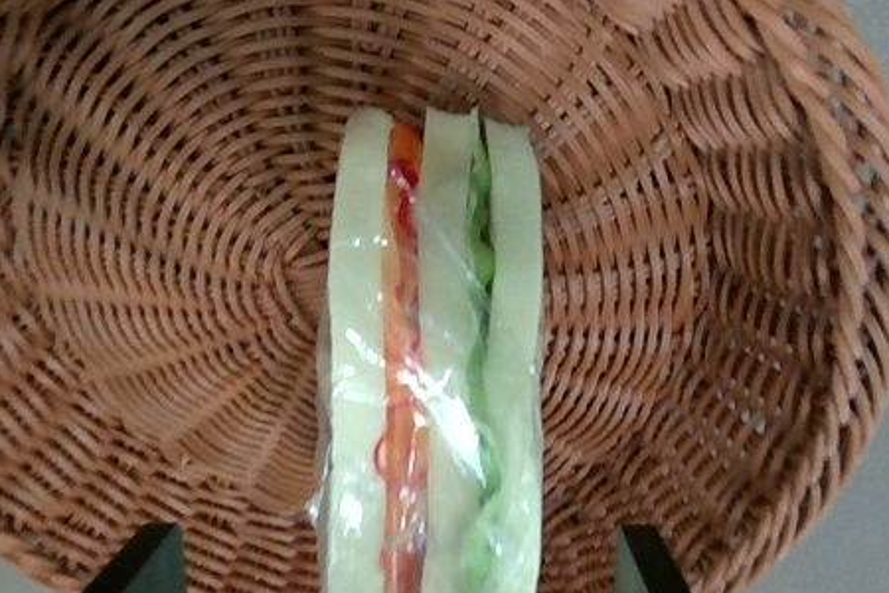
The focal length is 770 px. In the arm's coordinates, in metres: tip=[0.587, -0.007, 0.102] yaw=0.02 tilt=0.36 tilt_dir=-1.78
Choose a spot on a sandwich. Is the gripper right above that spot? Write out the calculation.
Sandwich: at (429, 441)
Where the gripper would land: (410, 517)
Error right in the image: about 0.003 m
Error up in the image: about 0.013 m
Image right, in the arm's axes = (cos(yaw), sin(yaw)) = (cos(0.02), sin(0.02)) = (1.000, 0.020)
Image up, in the arm's axes = (-sin(yaw), cos(yaw)) = (-0.020, 1.000)
Move = error right * image right + error up * image up = 0.003 * (1.000, 0.020) + 0.013 * (-0.020, 1.000) = (0.003, 0.013) m
Target = tip + move = (0.587, -0.007) + (0.003, 0.013) = (0.590, 0.006) m
Length of the move = sqrt(0.003^2 + 0.013^2) = 0.013 m
Lined up (within 0.02 m)? 0.013 < 0.02, so yes
